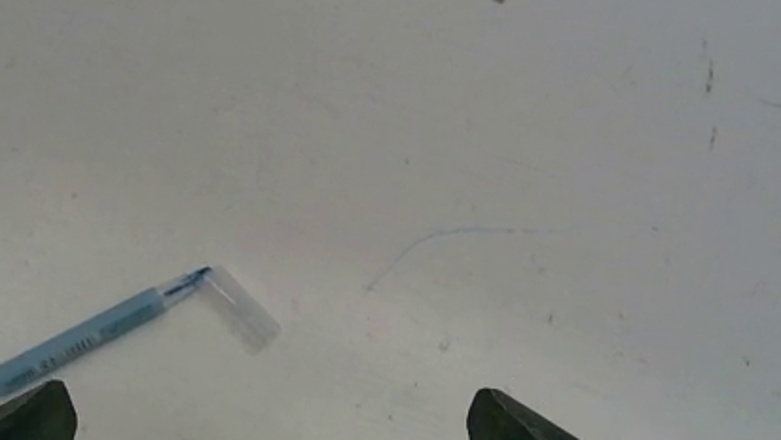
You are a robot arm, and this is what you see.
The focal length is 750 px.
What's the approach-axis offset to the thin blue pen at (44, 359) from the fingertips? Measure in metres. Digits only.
0.099
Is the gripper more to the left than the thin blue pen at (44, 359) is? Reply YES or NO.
NO
